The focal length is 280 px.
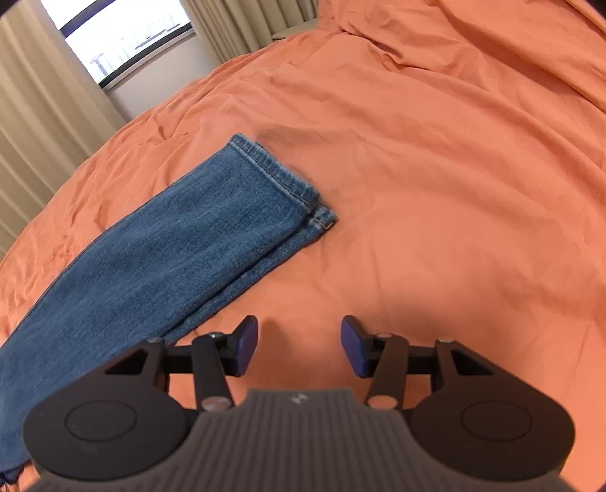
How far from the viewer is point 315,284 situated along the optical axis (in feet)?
0.610

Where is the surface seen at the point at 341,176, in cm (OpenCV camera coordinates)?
(2.9, -6.4, 21.9)

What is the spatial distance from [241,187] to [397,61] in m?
0.297

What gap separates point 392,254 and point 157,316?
0.184 meters

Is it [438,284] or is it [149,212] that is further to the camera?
[149,212]

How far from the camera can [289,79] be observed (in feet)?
1.135

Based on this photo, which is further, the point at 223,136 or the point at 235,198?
the point at 223,136

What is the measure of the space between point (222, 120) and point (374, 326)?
1.121ft

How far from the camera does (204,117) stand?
0.392 meters

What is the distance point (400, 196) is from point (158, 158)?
1.155ft

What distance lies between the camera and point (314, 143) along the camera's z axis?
0.813 ft

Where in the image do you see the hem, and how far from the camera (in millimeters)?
(282,178), 224 millimeters

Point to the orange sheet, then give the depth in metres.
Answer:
[436,170], 0.187 metres

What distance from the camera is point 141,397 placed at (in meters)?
0.053

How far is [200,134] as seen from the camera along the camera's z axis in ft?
1.159

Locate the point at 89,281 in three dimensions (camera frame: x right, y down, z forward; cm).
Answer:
(-25.2, 2.9, 26.0)

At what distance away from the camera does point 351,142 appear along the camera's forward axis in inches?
9.11

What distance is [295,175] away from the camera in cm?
21.7

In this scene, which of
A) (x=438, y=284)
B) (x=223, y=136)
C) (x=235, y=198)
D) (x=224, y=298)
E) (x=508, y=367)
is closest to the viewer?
(x=508, y=367)
